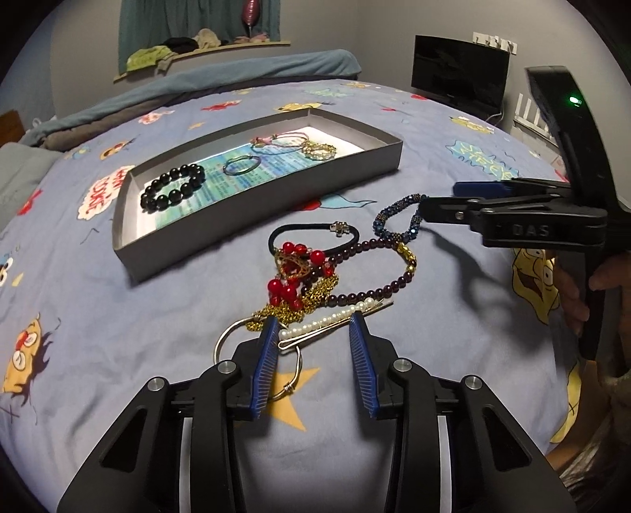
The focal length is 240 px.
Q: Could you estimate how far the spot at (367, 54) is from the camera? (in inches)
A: 64
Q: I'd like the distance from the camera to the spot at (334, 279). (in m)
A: 0.15
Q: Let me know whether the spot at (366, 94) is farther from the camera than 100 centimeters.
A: No.
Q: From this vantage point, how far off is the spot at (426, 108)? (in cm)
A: 56
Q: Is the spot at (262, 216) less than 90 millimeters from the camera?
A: No.
